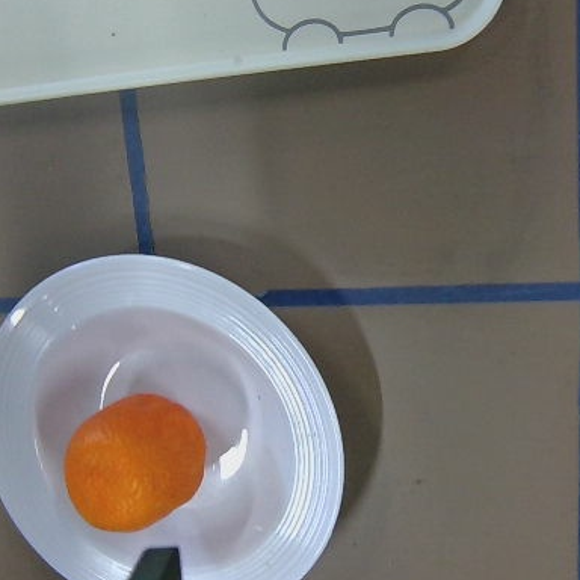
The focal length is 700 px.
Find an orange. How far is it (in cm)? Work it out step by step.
Location: (136, 453)
Edge pixels: (100, 411), (168, 512)
Size in pixels = √((168 - 100)² + (512 - 411)²) = 122 px
Real size ≈ 6.6 cm
Distance = focal length · real size / size in pixels = 700 · 6.6 / 122 = 37.9 cm
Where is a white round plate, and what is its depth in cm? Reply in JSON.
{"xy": [117, 327], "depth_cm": 39.8}
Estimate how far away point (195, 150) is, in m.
0.39
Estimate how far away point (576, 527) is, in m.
0.39
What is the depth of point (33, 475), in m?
0.43
